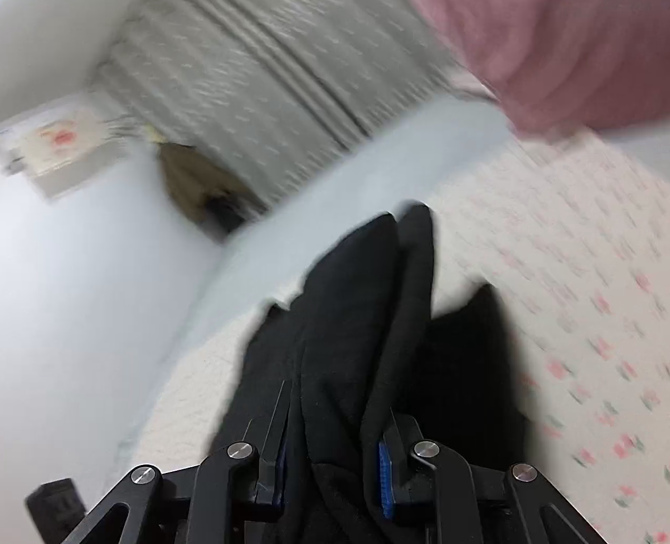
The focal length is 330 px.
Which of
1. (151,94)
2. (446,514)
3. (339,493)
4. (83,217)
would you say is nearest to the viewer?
(446,514)

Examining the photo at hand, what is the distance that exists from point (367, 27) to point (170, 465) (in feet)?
8.452

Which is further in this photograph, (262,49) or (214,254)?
(214,254)

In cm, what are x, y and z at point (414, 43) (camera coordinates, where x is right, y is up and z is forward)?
(55.9, 164.9, 187.3)

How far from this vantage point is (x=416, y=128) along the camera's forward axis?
108.2 cm

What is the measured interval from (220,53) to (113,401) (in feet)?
7.913

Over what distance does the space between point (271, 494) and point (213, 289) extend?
1459mm

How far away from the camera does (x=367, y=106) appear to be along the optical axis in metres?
2.163

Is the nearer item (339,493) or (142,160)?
(339,493)

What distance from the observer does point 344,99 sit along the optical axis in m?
2.145

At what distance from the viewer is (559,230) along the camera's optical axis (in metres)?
0.319

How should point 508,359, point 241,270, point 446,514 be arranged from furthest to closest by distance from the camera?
point 241,270
point 508,359
point 446,514

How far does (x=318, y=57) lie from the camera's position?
196.7cm

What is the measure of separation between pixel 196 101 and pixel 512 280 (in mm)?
2630

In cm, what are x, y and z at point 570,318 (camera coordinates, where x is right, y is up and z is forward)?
(21.6, -3.7, 24.2)

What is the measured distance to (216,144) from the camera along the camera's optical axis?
93.49 inches

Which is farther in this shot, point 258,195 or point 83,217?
point 258,195

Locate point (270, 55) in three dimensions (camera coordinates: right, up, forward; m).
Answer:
(-0.457, 1.582, 1.957)

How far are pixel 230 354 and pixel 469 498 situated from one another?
0.769 meters

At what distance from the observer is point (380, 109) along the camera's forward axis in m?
2.172

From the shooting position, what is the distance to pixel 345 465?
8.0 centimetres

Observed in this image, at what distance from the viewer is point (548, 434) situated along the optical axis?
0.608 feet

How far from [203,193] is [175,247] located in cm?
45.1
